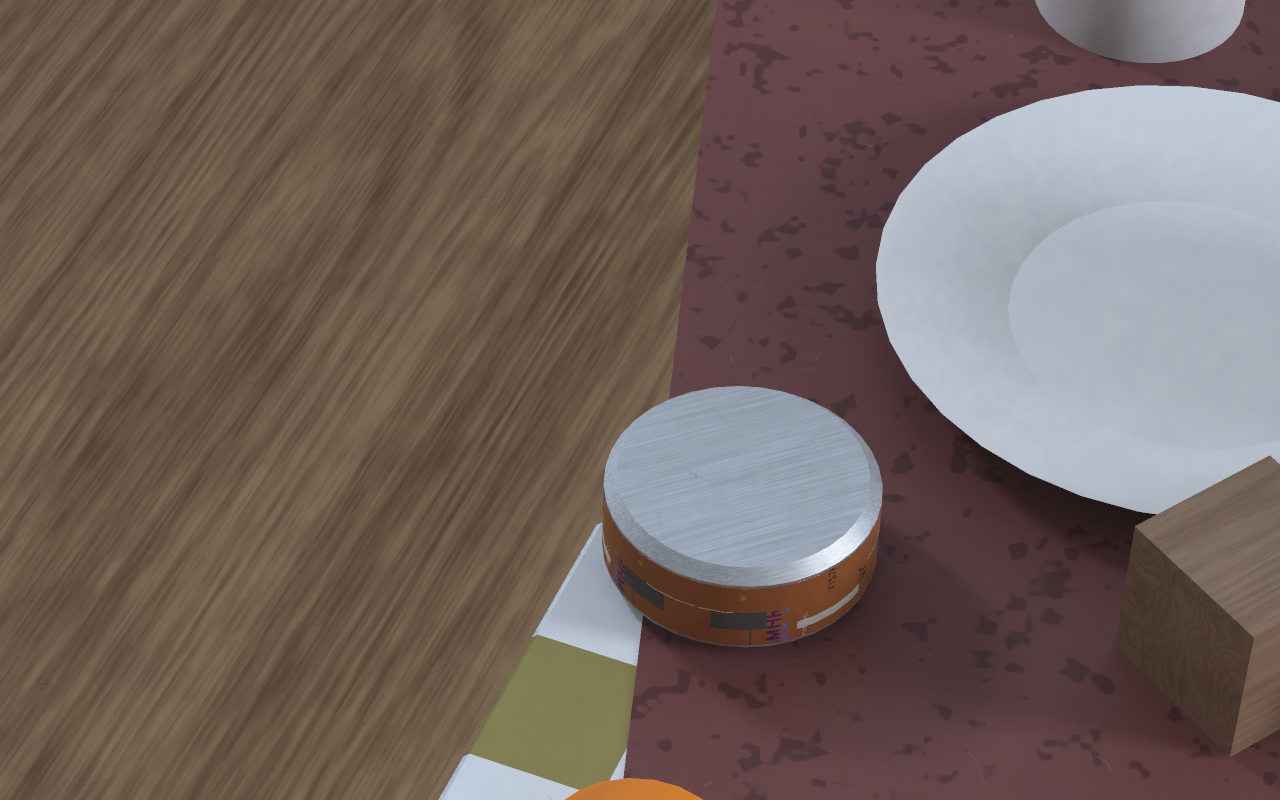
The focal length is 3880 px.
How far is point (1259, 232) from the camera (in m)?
1.309
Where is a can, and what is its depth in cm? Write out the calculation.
Pixel: (741, 516)
Edge pixels: (603, 512), (879, 520)
Size in the image = √((879 - 603)² + (520 - 512)²) = 276 px
True size ≈ 8.3 cm
Depth = focal length · true size / size in the image = 3880 · 8.3 / 276 = 116.7 cm
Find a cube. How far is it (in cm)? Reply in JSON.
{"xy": [1211, 606], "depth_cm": 112.5}
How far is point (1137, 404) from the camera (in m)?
1.249
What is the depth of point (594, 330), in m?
2.506
